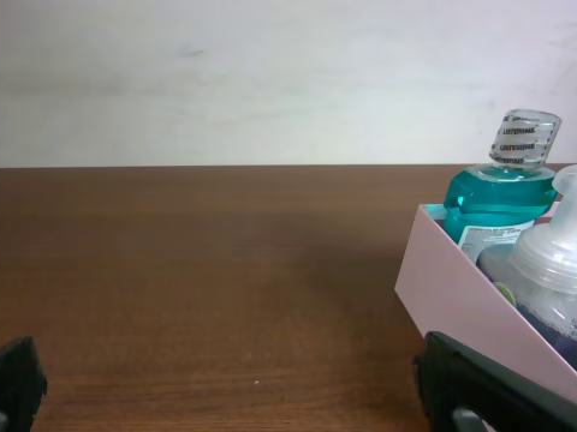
Query: Robot, is the blue mouthwash bottle under 20 cm from your finger tips? True or false?
Result: False.
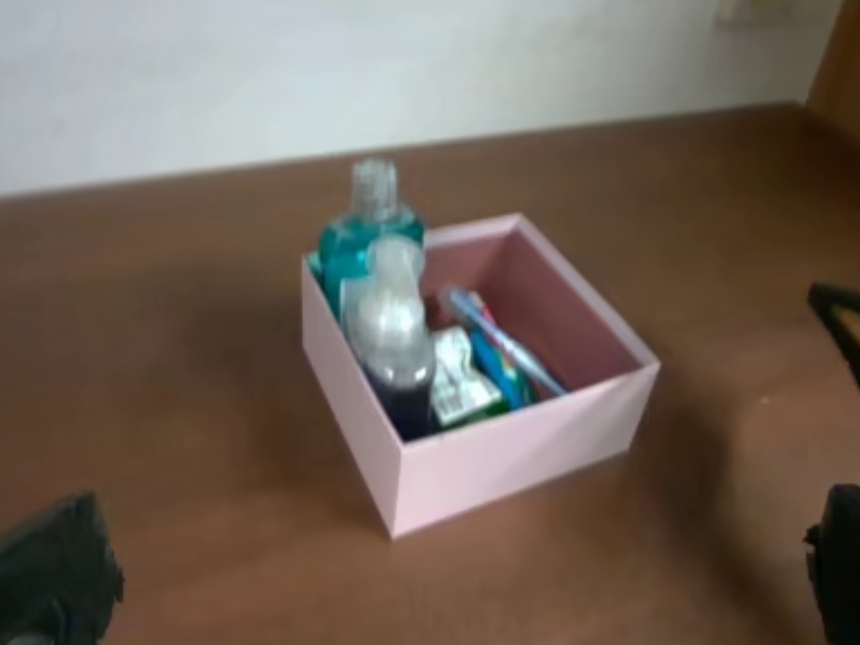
Query: Robot, is the blue mouthwash bottle under 82 cm from your finger tips? True or false?
Result: True.
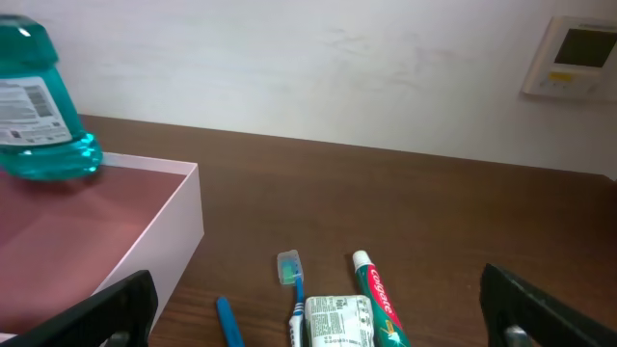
Query: Robot, is the blue mouthwash bottle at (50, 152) under 40 cm from your finger tips? True or false?
Result: True.
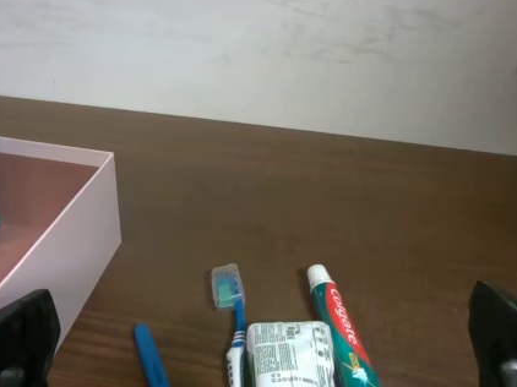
Query: Robot, is the red-and-green toothpaste tube under 10 cm from your finger tips? True or false?
Result: False.
